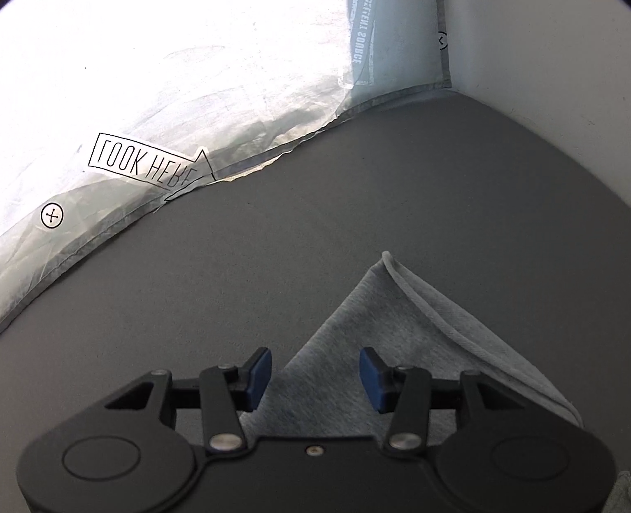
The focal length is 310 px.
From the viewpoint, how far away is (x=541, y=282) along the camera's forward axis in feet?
0.570

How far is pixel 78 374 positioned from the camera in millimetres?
174

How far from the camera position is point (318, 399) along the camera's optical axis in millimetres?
137

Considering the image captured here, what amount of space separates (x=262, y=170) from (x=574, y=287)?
286mm

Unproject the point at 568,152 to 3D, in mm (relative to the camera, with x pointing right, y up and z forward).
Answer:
(295, 129, 255)

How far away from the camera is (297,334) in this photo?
17.8 cm

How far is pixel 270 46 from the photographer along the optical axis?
0.237m

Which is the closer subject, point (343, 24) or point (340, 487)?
point (340, 487)

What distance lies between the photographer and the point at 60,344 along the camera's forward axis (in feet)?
0.631

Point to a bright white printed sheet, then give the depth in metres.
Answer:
(147, 95), 0.222 metres

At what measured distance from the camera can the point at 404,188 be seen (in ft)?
0.800

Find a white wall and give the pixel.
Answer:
(559, 95)

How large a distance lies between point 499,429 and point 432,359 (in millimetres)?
109

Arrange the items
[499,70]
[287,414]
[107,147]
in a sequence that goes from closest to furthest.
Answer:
[287,414] → [107,147] → [499,70]

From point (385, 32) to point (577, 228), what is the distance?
28.0 cm

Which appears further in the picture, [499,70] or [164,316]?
[499,70]

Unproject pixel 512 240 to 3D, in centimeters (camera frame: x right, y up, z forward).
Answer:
(14.8, 1.5, 19.8)

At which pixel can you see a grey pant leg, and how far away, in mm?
(415, 313), 174 mm

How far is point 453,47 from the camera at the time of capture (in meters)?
0.305

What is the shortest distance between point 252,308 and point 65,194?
0.241 meters
